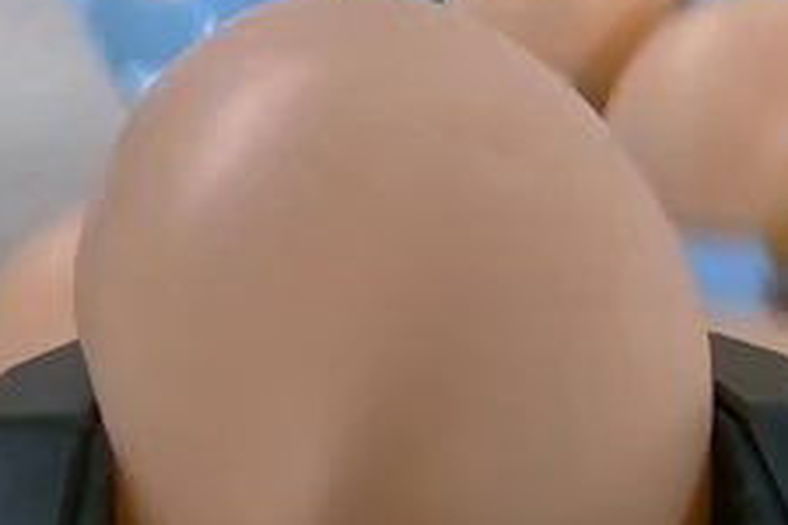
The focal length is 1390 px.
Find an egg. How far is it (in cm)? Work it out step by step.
Pixel: (394, 341)
Edges: (114, 443), (707, 334)
Size in the image = sqrt((707 - 114)^2 + (443 - 334)^2) = 603 px
True size: about 3.3 cm
Distance = focal length * true size / size in the image = 1390 * 3.3 / 603 = 7.6 cm
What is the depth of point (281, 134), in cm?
7.5
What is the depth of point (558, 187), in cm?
7.6
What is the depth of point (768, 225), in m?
0.20
